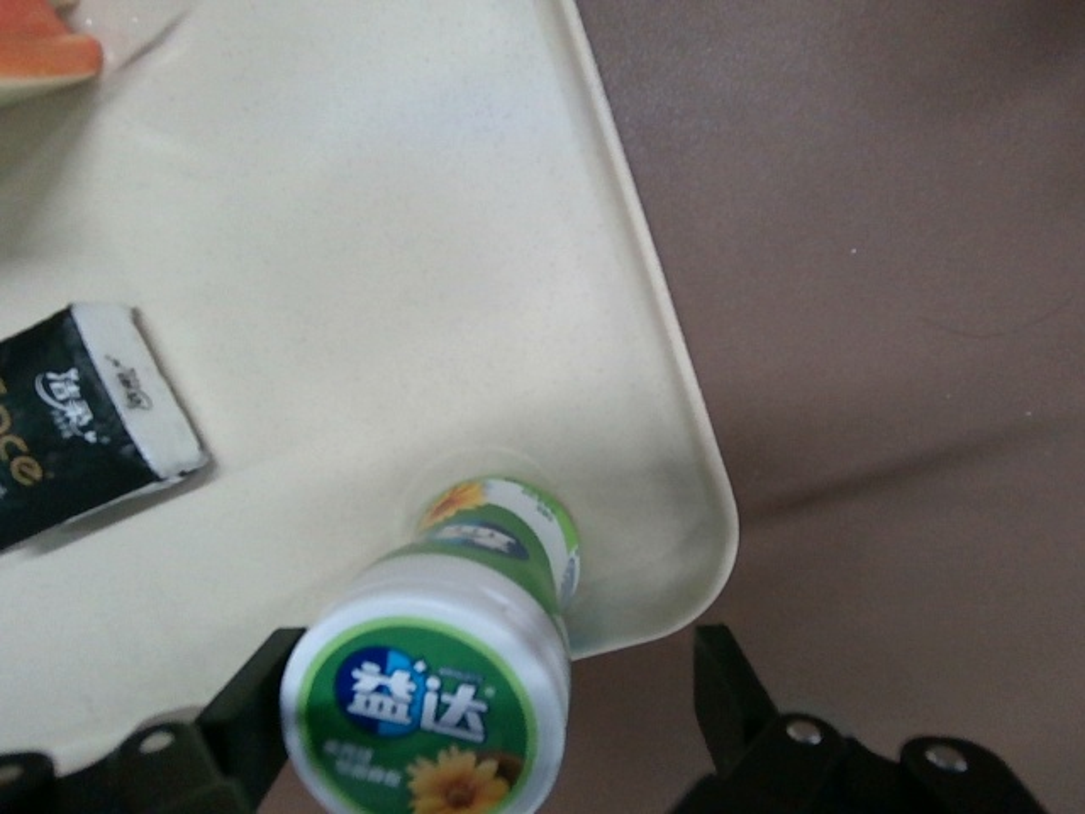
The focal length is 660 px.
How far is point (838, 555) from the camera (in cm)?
19.1
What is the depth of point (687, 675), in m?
0.202
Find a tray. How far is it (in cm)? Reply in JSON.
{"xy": [424, 255], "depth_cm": 18.8}
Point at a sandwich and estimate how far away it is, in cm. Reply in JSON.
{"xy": [43, 43], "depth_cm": 17.2}
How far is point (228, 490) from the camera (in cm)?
20.7
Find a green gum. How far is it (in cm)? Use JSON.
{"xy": [445, 670], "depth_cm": 11.7}
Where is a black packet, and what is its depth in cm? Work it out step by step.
Location: (75, 424)
Edge pixels: (30, 327), (104, 507)
Size in pixels = sqrt((104 - 30)^2 + (507 - 327)^2) = 195 px
True size: about 5.3 cm
Distance from the camera = focal length * true size / size in pixels = 660 * 5.3 / 195 = 17.9 cm
